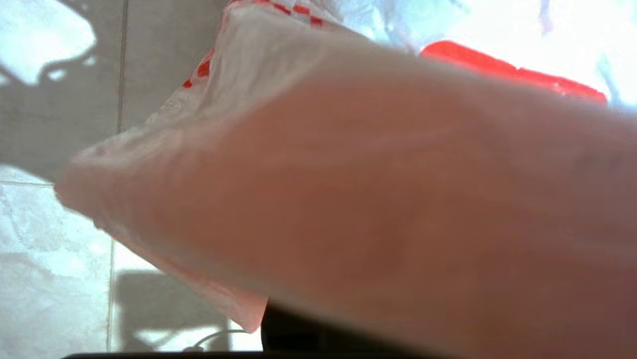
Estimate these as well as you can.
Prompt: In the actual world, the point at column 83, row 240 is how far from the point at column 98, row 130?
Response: 12.7 centimeters

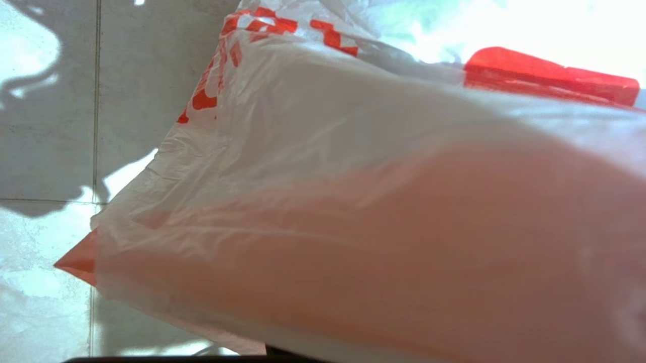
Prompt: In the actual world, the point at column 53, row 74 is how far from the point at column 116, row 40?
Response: 5.9 centimeters

